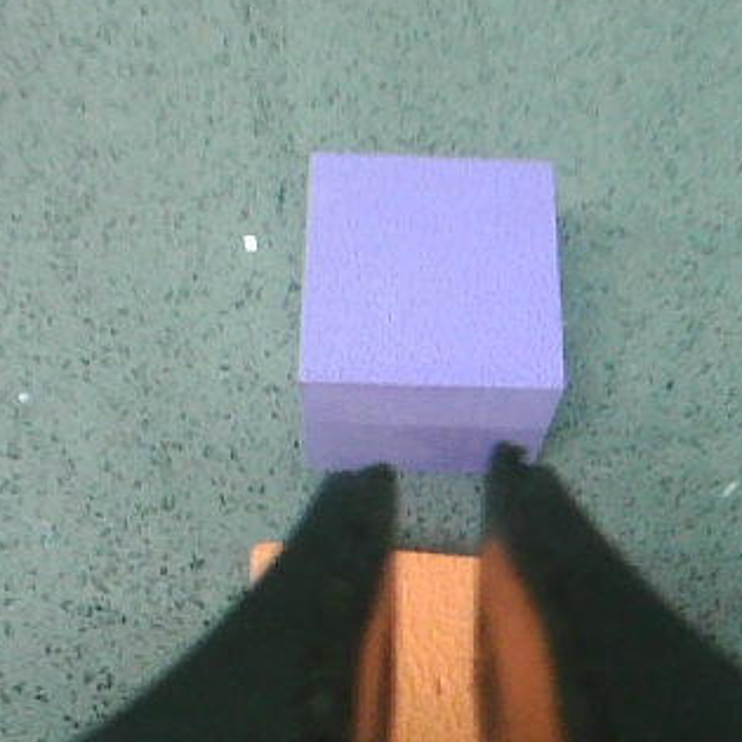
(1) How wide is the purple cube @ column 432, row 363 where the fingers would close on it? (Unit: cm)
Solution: 6.0 cm
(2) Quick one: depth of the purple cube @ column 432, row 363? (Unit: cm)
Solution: 26.0 cm
